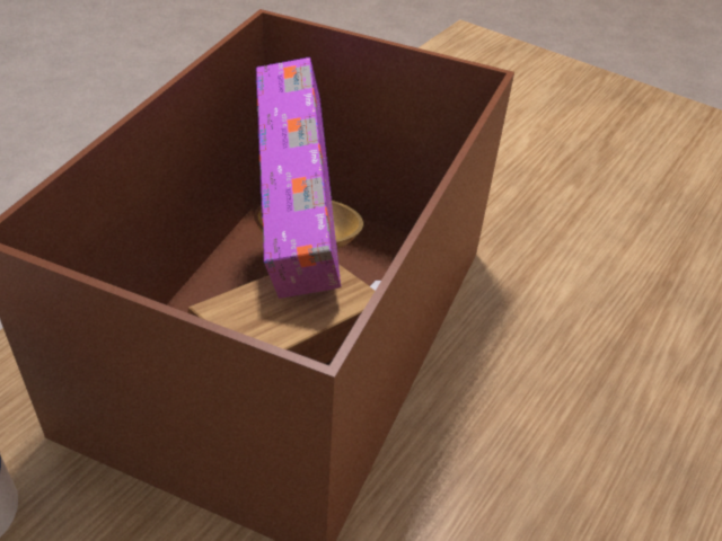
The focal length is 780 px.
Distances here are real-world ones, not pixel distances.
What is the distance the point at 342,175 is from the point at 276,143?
0.16m

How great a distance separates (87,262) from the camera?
1.565 feet

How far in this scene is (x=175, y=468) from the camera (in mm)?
453

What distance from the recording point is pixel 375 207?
66.4 centimetres

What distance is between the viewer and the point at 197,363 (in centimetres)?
37.2

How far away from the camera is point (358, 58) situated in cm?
57.8

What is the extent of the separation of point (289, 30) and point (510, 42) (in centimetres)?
43.7

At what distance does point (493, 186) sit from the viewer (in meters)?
0.73

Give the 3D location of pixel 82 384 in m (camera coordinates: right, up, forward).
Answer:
(-0.156, -0.064, 0.434)

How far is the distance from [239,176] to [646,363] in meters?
0.35

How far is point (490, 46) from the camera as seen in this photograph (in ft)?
3.06

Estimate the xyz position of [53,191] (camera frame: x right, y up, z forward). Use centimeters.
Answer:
(-16.9, 4.4, 42.7)

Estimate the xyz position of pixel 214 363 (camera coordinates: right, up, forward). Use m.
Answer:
(-0.069, -0.044, 0.366)

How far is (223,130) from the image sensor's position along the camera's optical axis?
588 millimetres

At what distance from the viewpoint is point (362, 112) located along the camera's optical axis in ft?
1.99
